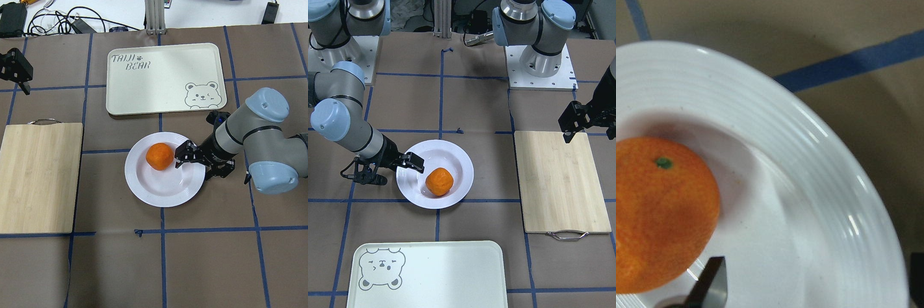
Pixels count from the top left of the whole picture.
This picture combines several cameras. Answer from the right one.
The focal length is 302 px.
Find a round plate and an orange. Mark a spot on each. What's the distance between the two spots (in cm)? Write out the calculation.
Round plate: at (799, 138), depth ~ 11.7 cm
Orange: at (646, 213), depth ~ 12.3 cm
Offset in the image plane ~ 6.9 cm
Depth offset = 12.3 - 11.7 = 0.6 cm
Distance = sqrt(offset in the image plane**2 + depth offset**2) = sqrt(6.9**2 + 0.6**2) = 6.9 cm
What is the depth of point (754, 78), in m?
0.11
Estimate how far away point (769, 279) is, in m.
0.19
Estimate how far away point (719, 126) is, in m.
0.14
